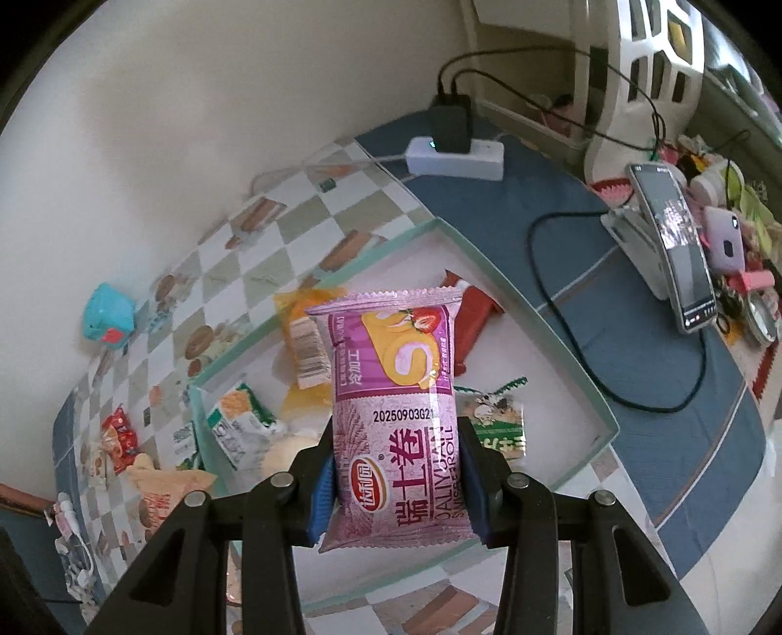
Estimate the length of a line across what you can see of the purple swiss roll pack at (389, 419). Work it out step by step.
Real span ≈ 4.1 cm
Edge pixels: (332, 422), (456, 417)
Span in the image = √((456 - 332)² + (422 - 417)²) = 124 px
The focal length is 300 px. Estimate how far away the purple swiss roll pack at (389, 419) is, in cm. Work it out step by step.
Distance = focal length × real span / span in the image = 300 × 4.1 / 124 = 9.9 cm
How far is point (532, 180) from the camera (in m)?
0.284
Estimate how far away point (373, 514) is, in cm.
8.3
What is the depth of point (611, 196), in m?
0.256
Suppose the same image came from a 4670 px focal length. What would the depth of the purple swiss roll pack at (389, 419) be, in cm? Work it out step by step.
Distance = focal length × real span / span in the image = 4670 × 4.1 / 124 = 154.4 cm
